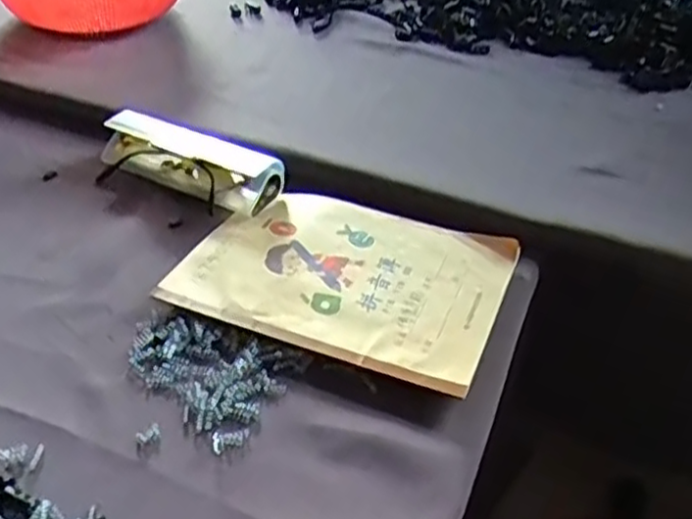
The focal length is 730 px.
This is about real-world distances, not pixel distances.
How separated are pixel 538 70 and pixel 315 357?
17.37 inches

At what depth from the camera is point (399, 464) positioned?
0.393 m

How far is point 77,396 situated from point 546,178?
0.422 meters

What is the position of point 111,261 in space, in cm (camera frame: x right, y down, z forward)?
(-16.4, 0.2, 51.1)

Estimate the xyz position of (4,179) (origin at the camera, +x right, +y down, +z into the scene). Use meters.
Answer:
(-0.276, -0.065, 0.590)

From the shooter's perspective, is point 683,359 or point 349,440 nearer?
point 349,440

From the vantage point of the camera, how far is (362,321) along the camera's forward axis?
460mm

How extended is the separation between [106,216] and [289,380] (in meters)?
0.217

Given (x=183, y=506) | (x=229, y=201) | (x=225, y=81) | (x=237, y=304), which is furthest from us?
(x=225, y=81)

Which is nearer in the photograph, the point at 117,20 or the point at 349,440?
the point at 349,440

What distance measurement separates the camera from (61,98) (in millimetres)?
662

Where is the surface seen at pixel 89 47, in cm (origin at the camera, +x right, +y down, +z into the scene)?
(-26.4, -21.9, 75.2)

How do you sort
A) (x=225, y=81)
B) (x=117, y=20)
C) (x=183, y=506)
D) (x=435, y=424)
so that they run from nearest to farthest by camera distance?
(x=183, y=506)
(x=435, y=424)
(x=225, y=81)
(x=117, y=20)

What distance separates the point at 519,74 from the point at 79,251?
456 millimetres

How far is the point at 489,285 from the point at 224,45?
1.388 ft

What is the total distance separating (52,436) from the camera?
1.310ft

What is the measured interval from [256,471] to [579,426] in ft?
1.389

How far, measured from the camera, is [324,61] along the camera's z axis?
740mm

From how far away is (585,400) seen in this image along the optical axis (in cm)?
67.7

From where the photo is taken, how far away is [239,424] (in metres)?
0.409

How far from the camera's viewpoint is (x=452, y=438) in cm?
40.4

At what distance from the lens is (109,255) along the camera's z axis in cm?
51.6

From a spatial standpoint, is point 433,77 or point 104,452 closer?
point 104,452
